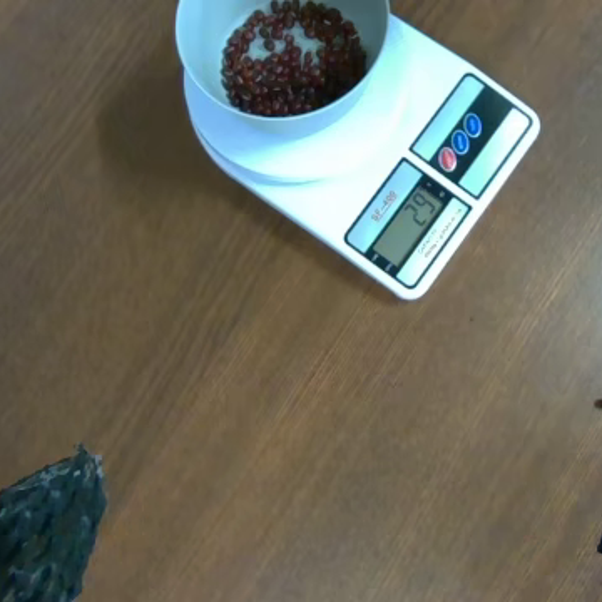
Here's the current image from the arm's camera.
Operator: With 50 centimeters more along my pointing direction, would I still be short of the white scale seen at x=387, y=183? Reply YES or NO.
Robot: NO
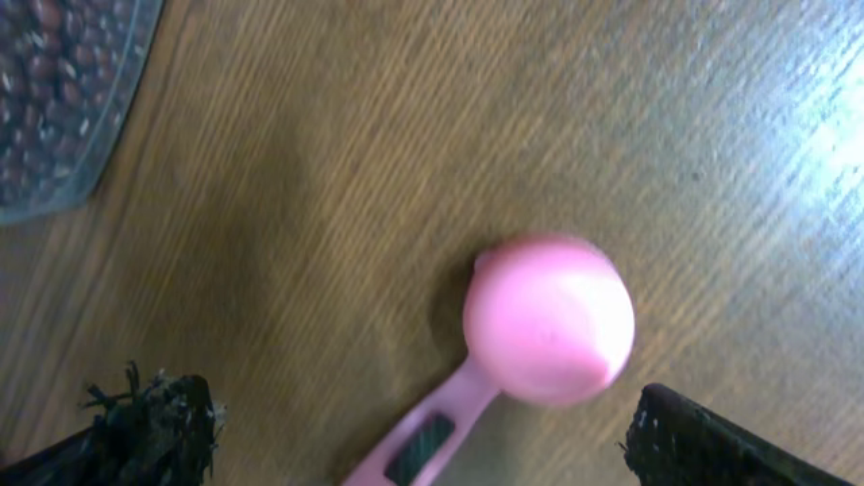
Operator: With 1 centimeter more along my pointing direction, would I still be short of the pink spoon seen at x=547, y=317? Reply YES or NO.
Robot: YES
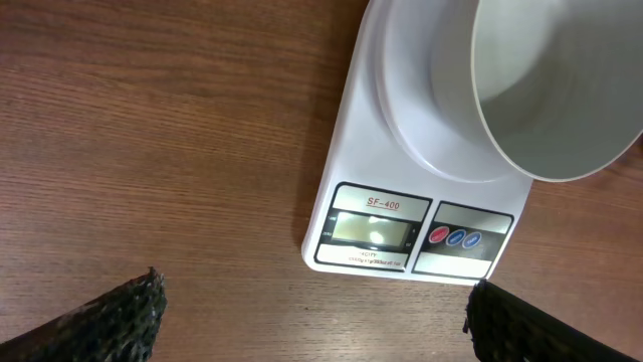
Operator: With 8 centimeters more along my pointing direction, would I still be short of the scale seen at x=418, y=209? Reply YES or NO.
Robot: YES
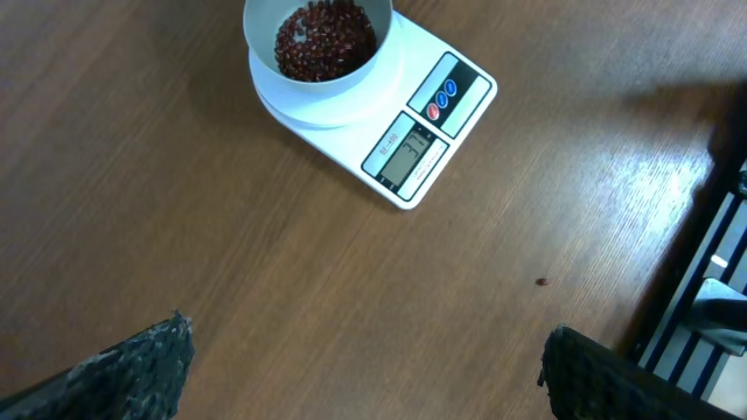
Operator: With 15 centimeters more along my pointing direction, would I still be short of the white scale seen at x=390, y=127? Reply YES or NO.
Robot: YES
